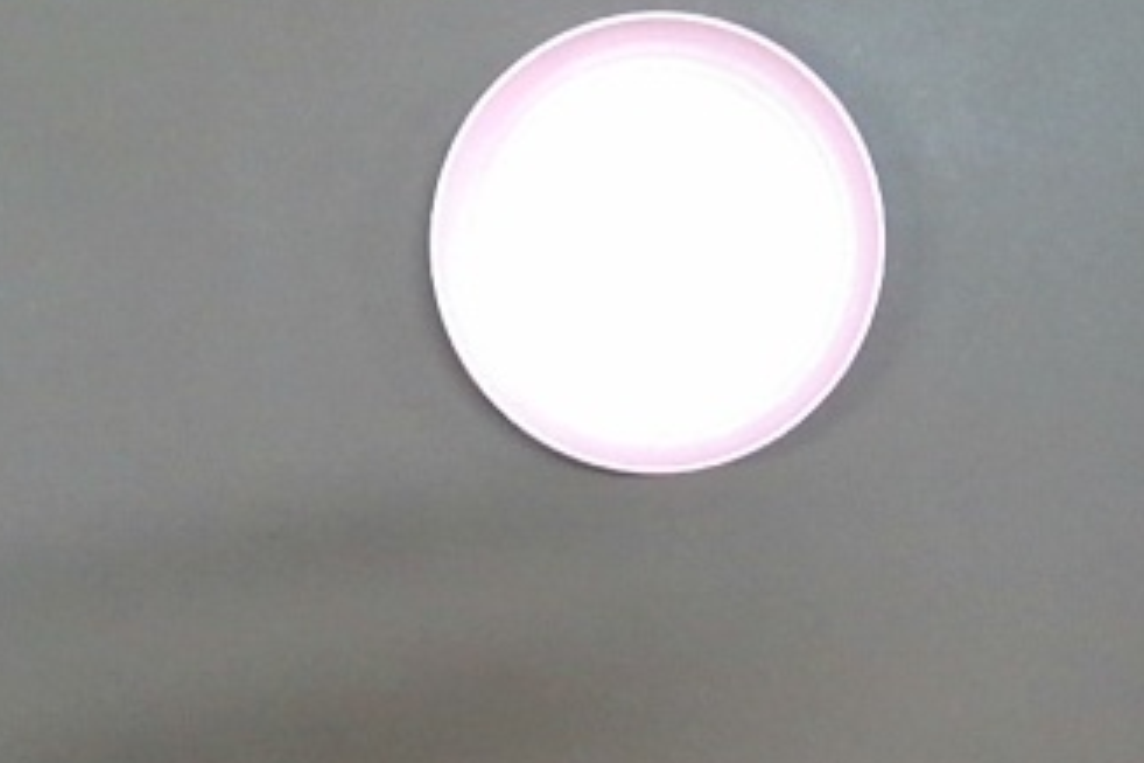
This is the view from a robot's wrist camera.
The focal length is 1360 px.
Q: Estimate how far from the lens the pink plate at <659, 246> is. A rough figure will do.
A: Its depth is about 60 centimeters.
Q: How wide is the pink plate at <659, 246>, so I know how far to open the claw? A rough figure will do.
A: roughly 20 centimeters
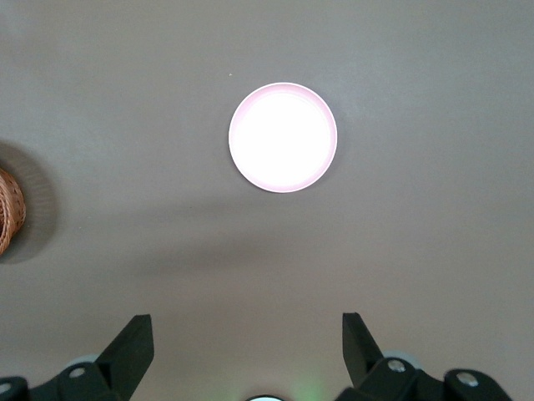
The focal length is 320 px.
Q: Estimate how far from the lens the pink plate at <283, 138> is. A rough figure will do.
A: Its depth is about 60 centimeters.
